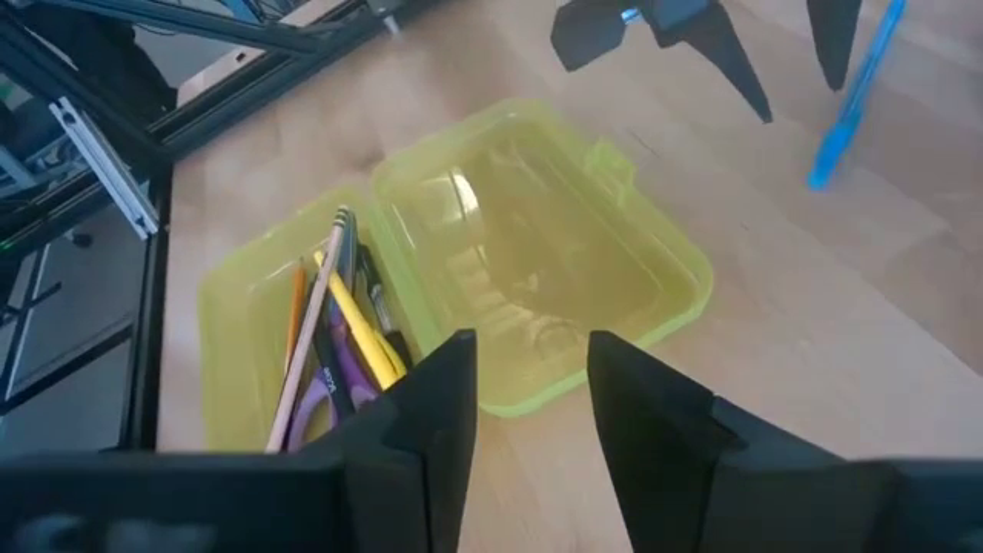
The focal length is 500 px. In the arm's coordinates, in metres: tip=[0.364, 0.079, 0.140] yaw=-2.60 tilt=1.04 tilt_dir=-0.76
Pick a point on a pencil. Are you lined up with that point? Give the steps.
Pencil: pixel (287, 397)
Going straight down, the gripper lands at: (645, 495)
Gap right in the image: about -0.198 m
Gap up in the image: about 0.067 m
Image right, in the arm's axes = (cos(yaw), sin(yaw)) = (cos(-2.60), sin(-2.60)) = (-0.857, -0.516)
Image up, in the arm's axes = (-sin(yaw), cos(yaw)) = (0.516, -0.857)
Move = gap right * image right + gap up * image up = -0.198 * (-0.857, -0.516) + 0.067 * (0.516, -0.857) = (0.204, 0.045) m
Goal = tip + move = (0.364, 0.079) + (0.204, 0.045) = (0.568, 0.124) m
Distance to move = sqrt(0.204^2 + 0.045^2) = 0.209 m
Lined up (within 0.02 m)? 0.209 >= 0.02, so no
